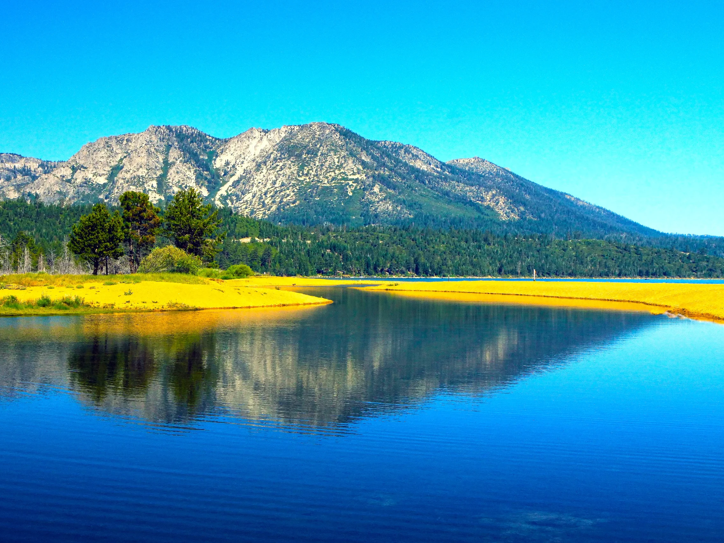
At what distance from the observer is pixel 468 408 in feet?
86.8

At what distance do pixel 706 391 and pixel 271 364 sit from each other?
76.9 feet

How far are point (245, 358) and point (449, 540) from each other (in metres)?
26.6

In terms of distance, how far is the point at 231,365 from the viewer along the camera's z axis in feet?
119

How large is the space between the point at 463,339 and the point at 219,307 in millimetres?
38621

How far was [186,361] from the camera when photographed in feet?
121

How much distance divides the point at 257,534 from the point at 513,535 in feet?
18.9

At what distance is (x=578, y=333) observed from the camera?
191 feet

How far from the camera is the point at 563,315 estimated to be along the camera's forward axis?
79.9 metres

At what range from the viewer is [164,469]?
1761 cm

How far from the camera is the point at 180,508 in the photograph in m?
14.9

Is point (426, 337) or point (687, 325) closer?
point (426, 337)

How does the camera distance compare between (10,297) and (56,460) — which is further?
(10,297)

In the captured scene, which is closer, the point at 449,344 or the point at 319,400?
the point at 319,400

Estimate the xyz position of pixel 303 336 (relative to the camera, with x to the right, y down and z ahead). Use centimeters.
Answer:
(-501, 552, 5220)

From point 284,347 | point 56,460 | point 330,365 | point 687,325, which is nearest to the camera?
point 56,460

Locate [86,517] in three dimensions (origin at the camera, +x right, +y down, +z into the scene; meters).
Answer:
(-6.48, 5.80, 14.29)

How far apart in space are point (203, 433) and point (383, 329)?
39.5m

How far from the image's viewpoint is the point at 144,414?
2401 cm

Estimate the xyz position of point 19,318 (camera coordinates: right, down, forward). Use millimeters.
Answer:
(-33527, 4655, 59191)

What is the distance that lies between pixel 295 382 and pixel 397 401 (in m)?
6.22

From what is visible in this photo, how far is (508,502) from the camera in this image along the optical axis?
1585 cm

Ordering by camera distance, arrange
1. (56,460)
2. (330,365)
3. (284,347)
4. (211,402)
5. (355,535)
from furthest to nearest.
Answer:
(284,347) → (330,365) → (211,402) → (56,460) → (355,535)
